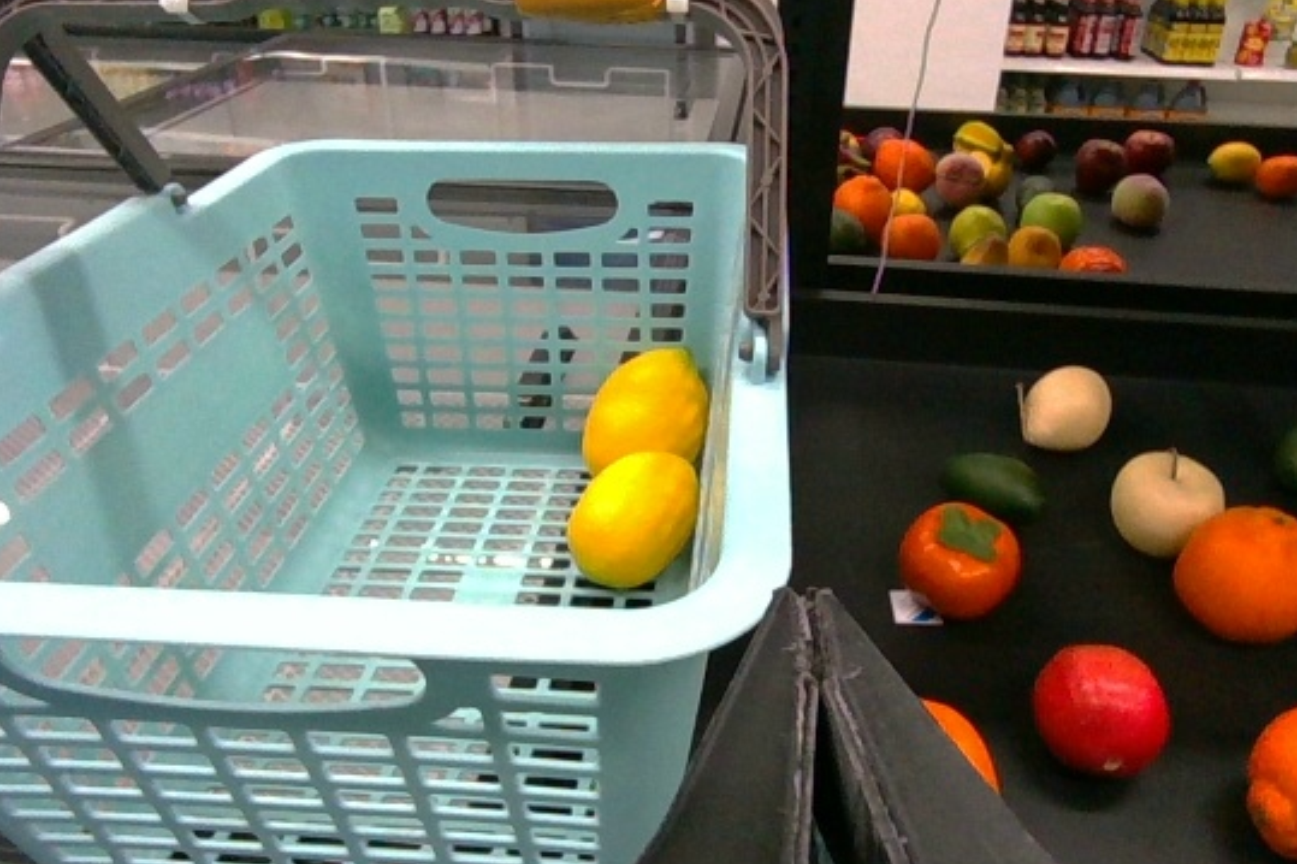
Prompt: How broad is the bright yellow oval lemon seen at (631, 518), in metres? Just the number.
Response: 0.078

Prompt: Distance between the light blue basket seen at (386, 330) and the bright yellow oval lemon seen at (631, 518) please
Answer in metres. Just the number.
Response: 0.204

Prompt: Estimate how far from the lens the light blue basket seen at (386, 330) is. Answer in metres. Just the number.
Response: 0.558

